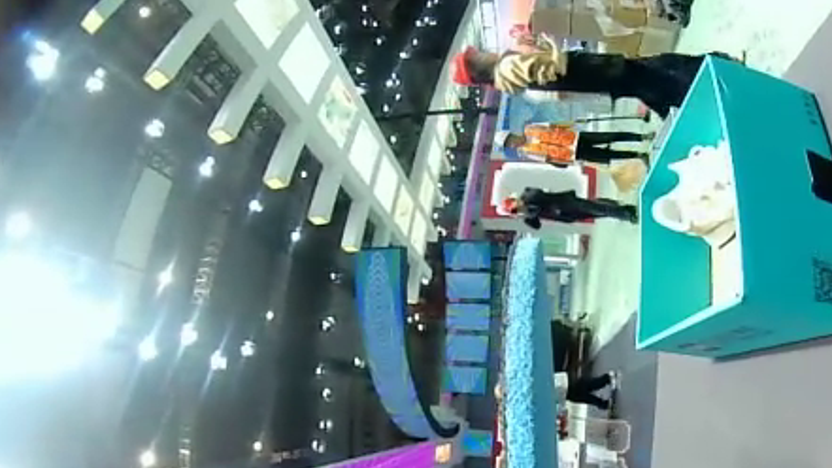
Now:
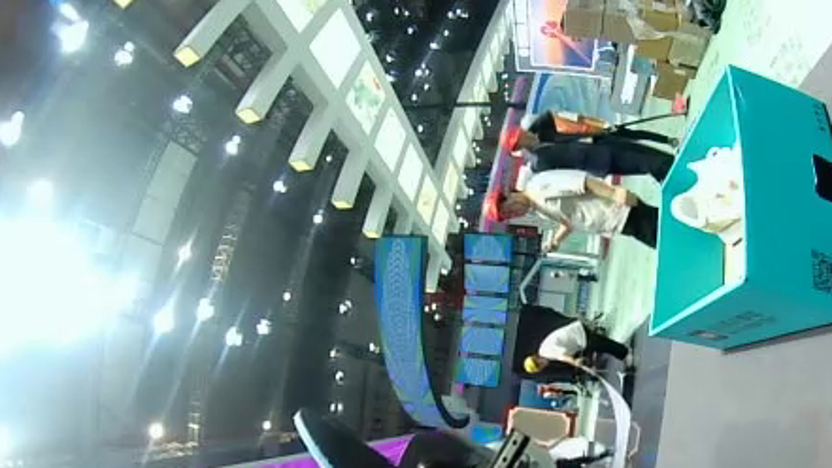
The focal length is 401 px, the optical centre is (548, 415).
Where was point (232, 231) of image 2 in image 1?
[212, 253]
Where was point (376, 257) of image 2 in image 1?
[356, 271]
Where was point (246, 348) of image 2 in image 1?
[231, 370]
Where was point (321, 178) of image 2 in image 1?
[297, 195]
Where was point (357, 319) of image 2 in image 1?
[340, 335]
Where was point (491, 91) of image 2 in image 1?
[462, 97]
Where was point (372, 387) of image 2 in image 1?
[360, 402]
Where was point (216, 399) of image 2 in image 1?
[204, 423]
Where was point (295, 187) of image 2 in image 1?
[271, 206]
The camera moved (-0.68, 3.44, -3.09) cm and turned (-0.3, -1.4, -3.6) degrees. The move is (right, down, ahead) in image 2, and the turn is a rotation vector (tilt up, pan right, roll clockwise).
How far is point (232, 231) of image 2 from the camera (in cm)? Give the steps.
Match in image 1: (212, 253)
Lens distortion: too large to triangulate
Estimated depth ≈ 376.0 cm
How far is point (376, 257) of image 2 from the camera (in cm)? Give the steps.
Match in image 1: (356, 271)
Lens distortion: too large to triangulate
Estimated depth ≈ 685.9 cm
